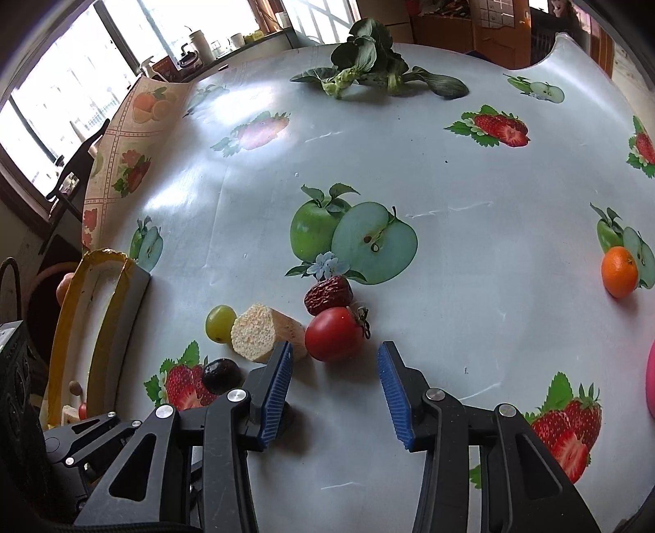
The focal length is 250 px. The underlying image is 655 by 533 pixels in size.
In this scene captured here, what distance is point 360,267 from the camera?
16.3 centimetres

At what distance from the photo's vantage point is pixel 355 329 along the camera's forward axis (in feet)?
0.42

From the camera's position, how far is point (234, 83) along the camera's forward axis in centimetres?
28.8

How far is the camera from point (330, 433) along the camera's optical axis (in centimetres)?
12.4

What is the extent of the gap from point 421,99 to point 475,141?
8.6cm

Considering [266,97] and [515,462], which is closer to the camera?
[515,462]

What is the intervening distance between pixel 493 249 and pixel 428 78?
9.04 inches

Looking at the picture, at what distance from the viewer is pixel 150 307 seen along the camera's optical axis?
207 mm

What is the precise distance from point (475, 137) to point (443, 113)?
0.05 meters

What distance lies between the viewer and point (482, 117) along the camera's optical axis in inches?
7.22

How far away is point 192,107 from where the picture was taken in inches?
11.80

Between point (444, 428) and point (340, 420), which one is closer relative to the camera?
point (444, 428)

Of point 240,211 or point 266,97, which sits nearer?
point 240,211

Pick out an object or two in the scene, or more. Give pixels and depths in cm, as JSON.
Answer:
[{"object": "red tomato", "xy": [335, 333], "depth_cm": 12.7}, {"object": "red date", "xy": [328, 294], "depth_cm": 14.5}]

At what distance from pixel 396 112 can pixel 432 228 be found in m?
0.14

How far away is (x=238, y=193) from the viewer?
0.21m

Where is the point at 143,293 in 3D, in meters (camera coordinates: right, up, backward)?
(-0.207, -0.012, -0.216)

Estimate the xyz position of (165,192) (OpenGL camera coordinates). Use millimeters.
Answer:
(-217, 115, -256)
